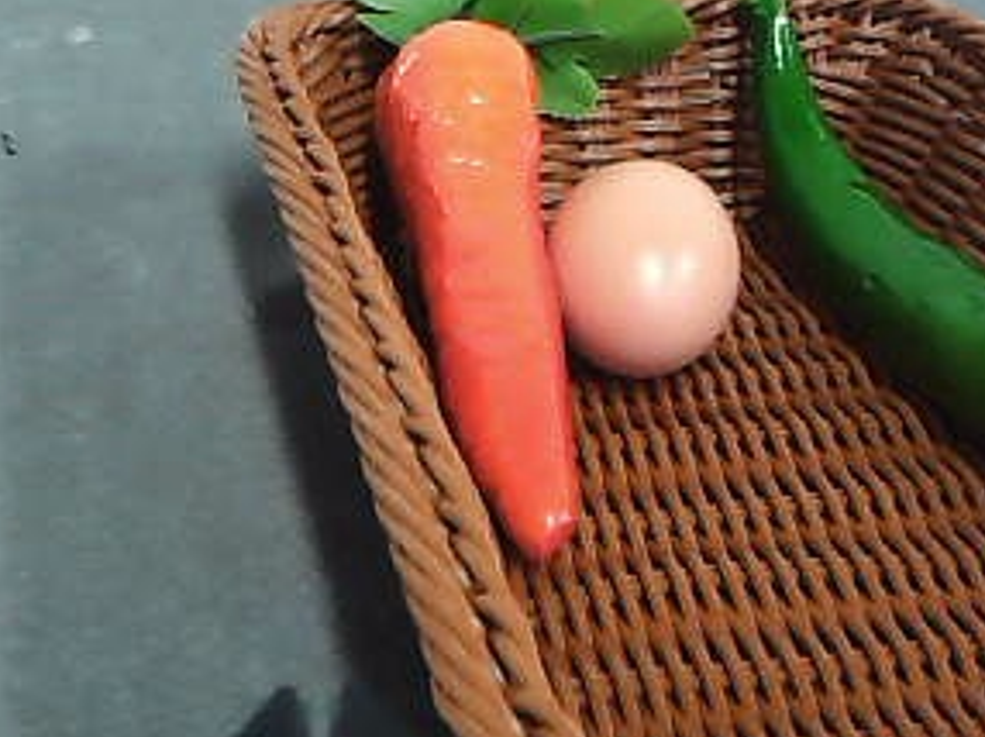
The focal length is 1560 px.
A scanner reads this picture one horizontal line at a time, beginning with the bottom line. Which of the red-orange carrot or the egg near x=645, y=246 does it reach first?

the egg

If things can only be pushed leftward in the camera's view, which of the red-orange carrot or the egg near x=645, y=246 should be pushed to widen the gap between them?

the red-orange carrot

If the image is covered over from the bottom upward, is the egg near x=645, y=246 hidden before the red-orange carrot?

yes

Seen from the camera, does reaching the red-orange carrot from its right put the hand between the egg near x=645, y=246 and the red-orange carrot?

yes

